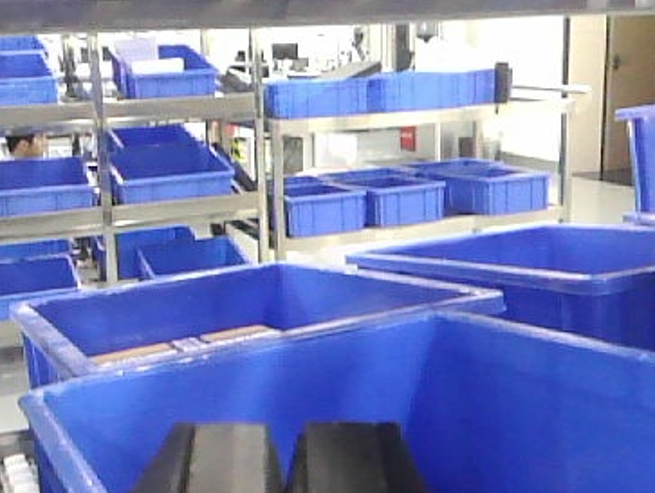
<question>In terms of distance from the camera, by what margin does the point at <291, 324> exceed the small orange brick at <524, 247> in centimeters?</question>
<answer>I can't find the small orange brick in this picture.</answer>
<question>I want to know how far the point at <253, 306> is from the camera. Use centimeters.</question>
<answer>approx. 107.3 cm</answer>
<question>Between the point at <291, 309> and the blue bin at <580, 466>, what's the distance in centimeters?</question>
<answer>approx. 54.6 cm</answer>
